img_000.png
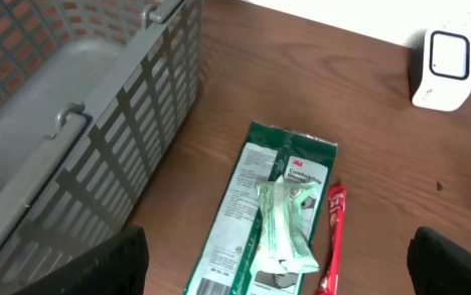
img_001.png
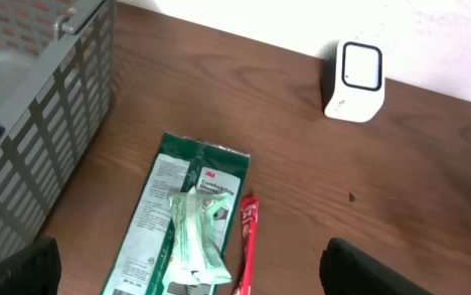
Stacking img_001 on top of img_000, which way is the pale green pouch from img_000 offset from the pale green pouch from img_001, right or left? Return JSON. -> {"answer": "right"}
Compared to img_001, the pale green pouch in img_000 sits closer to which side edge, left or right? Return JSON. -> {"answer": "right"}
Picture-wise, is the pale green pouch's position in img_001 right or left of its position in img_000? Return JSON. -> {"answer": "left"}
